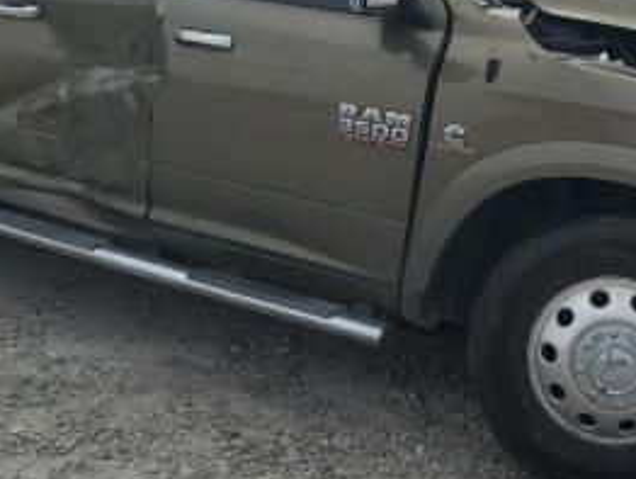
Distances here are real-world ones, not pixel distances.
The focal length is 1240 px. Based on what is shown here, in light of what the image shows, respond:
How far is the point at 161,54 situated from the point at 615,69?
1579mm

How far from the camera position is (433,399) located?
444 centimetres

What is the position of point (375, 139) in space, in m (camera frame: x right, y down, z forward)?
(0.18, -0.31, 3.81)

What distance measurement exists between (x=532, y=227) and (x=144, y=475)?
4.55 ft

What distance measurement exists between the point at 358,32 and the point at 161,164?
0.88 m

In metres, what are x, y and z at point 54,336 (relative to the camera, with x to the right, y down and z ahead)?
(-1.02, 0.37, 4.89)

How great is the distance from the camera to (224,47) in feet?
13.4

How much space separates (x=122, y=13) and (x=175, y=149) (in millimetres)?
535

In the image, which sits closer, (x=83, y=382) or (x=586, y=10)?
(x=586, y=10)

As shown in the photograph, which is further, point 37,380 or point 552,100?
point 37,380

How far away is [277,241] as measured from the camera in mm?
4101

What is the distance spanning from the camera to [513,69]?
3584 millimetres

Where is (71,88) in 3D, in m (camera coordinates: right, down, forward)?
(-0.89, -0.54, 4.46)

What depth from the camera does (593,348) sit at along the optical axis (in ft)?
11.7

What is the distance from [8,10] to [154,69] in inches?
29.3

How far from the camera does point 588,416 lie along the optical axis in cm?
362

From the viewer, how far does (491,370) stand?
12.2 feet

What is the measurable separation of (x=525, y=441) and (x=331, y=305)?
788 mm

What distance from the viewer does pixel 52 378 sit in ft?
14.7

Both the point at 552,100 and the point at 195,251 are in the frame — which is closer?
the point at 552,100

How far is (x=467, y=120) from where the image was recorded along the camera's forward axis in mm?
3656
